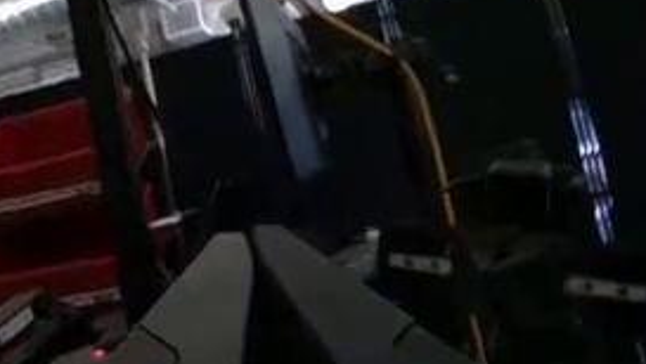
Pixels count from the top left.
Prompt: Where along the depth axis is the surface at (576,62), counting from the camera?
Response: 107in

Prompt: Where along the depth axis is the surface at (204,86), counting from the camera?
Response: 100in

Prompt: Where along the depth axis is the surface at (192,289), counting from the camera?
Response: 3in

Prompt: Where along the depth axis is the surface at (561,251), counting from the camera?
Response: 22in

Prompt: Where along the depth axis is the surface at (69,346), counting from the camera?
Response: 37in

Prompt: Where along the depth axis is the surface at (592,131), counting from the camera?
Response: 106in

